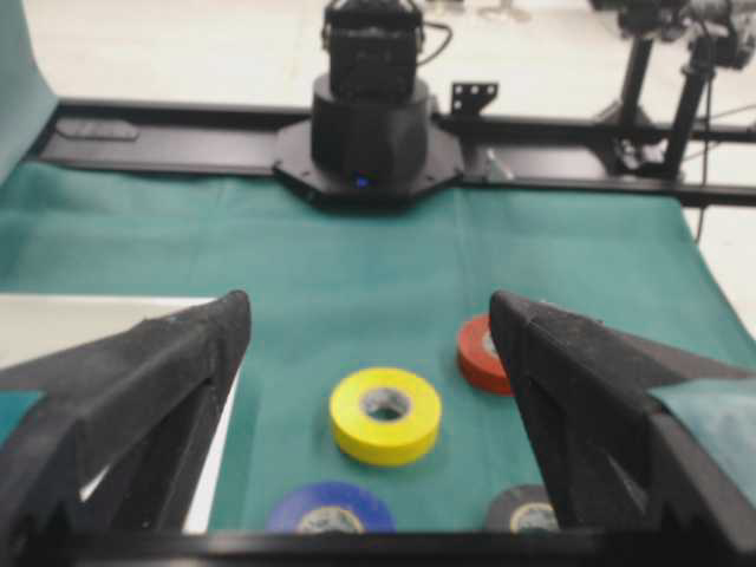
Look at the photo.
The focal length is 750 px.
How wide is the yellow roll seen at [384, 408], for grasping purposes?
A: 11.9 cm
B: 19.5 cm
C: 4.4 cm
D: 7.3 cm
D
Give me the range from the camera to the blue tape roll seen at [321, 507].
A: 85.0 cm
B: 22.7 cm
C: 164.7 cm
D: 43.9 cm
D
Tell me the distance from the viewpoint to the yellow roll seen at [384, 408].
A: 53.1 cm
B: 37.2 cm
C: 75.8 cm
D: 26.0 cm
A
